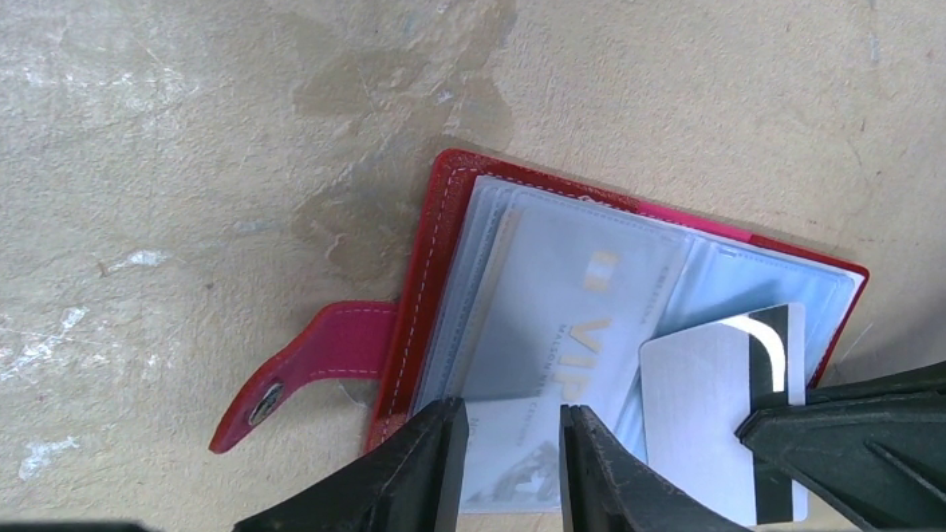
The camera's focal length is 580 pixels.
State whether the red card holder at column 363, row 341 appears left or right of the gripper. left
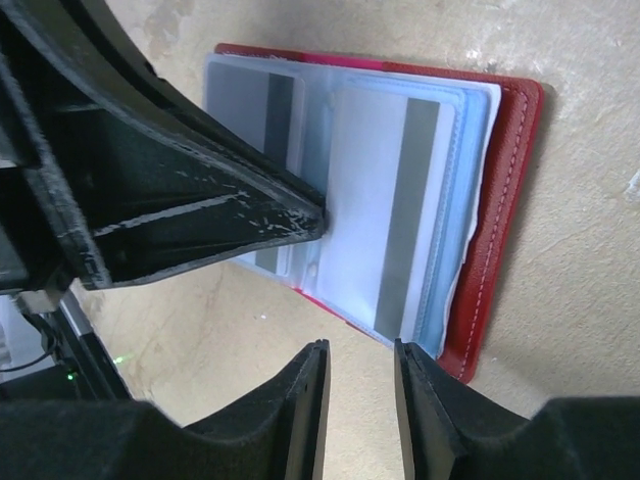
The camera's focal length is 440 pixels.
State whether the red card holder at column 514, row 128 appears left or right of the gripper. right
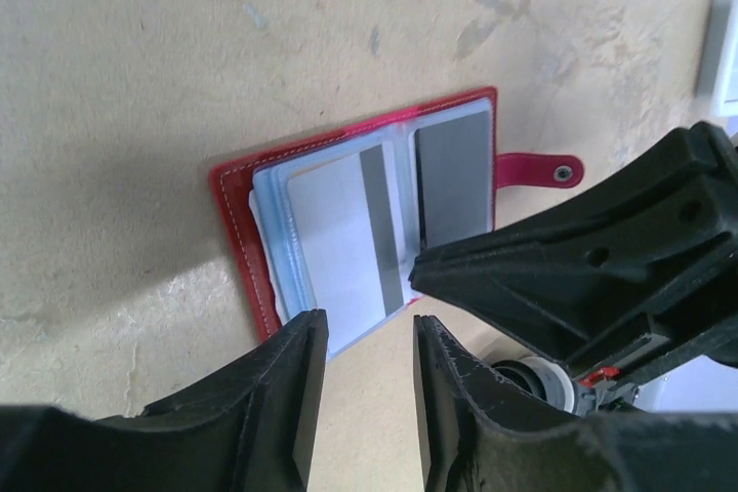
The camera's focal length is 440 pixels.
State whether the red card holder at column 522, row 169 appears left or right of the gripper. right
